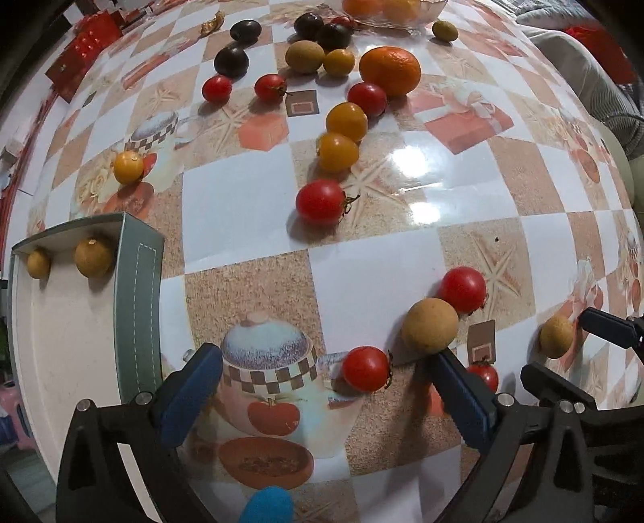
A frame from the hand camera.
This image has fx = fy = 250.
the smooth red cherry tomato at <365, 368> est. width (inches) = 0.8
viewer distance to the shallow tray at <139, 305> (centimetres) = 9.4
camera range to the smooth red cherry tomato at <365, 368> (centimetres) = 9.6
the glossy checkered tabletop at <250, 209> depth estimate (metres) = 0.120
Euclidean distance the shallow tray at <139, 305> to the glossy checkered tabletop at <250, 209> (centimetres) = 7.5
